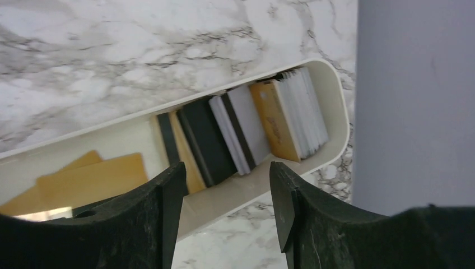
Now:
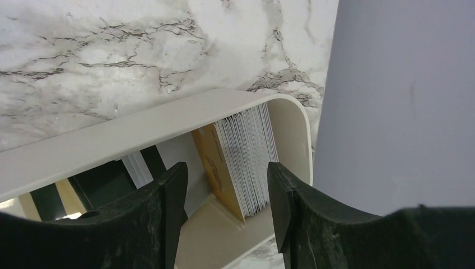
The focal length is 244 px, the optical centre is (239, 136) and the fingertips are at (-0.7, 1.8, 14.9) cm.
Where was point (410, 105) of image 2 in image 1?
[433, 75]
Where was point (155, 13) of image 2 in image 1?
[227, 24]
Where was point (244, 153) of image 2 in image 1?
[295, 107]
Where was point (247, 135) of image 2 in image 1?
[296, 94]
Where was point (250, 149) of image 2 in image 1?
[299, 105]
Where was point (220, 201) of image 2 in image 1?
[279, 156]
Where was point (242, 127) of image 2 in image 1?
[291, 87]
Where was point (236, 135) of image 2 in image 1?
[289, 94]
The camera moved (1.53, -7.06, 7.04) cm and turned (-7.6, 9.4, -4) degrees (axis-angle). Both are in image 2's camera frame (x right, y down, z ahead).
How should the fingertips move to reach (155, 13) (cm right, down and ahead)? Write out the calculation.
In image 1: (227, 24)
Lens distortion: small
Corrected for the turn = (227, 24) rotated by (7.6, -9.4, 4) degrees = (194, -23)
Shift in x = 194 - 155 = 39 px
Pixels from centre = 194 - 239 = -45 px
Depth = (focal length * move right - pixels from centre * move ahead) / shift = (244 * 1.53 - (-45) * 7.04) / 39 = (373.32 - (-316.8)) / 39 = 690.12 / 39 = 17.7 cm
Right of the camera = (x - centre x) * depth / focal length = (155 - 239) * 17.7 / 244 = -6.1 cm
Down from the camera = (y - centre y) * depth / focal length = (13 - 136) * 17.7 / 244 = -8.9 cm
Offset = (right, down, depth) - fingertips = (-6.1, -8.9, 17.7) - (-0.7, 1.8, 14.9) = (-5.4, -10.7, 2.8) cm
Would the fingertips close on that exact spot? no
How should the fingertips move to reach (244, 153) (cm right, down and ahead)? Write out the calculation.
In image 1: (295, 107)
Lens distortion: small
Corrected for the turn = (295, 107) rotated by (7.6, -9.4, 4) degrees = (258, 77)
Shift in y = 77 - 153 = -76 px
Pixels from centre = 77 - 136 = -59 px
Depth = (focal length * move down - pixels from centre * move ahead) / shift = (244 * (-7.06) - (-59) * 7.04) / (-76) = (-1722.64 - (-415.36)) / (-76) = -1307.28 / (-76) = 17.2 cm
Right of the camera = (x - centre x) * depth / focal length = (244 - 239) * 17.2 / 244 = 0.4 cm
Down from the camera = (y - centre y) * depth / focal length = (153 - 136) * 17.2 / 244 = 1.2 cm
Offset = (right, down, depth) - fingertips = (0.4, 1.2, 17.2) - (-0.7, 1.8, 14.9) = (1.1, -0.6, 2.3) cm
Would the fingertips close on that exact spot? no
